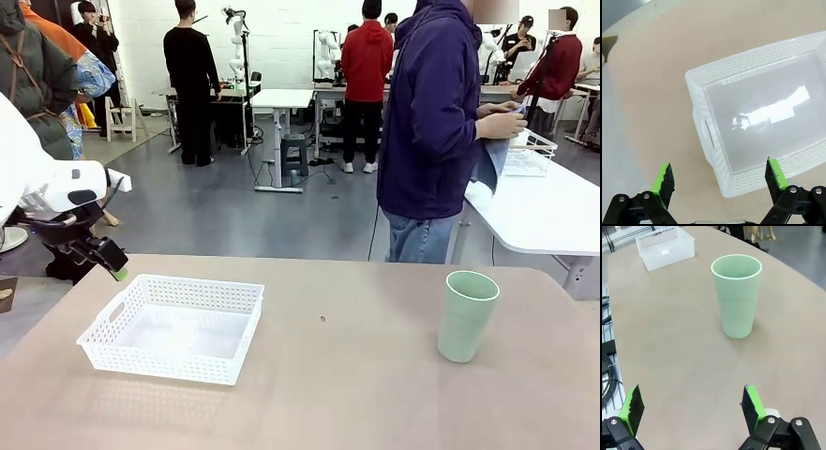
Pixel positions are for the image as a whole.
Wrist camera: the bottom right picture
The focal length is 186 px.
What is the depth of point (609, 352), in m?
0.618
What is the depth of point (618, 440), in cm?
7.7
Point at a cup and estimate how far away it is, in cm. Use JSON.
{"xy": [735, 296], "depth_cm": 29.5}
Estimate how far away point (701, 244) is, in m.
0.754
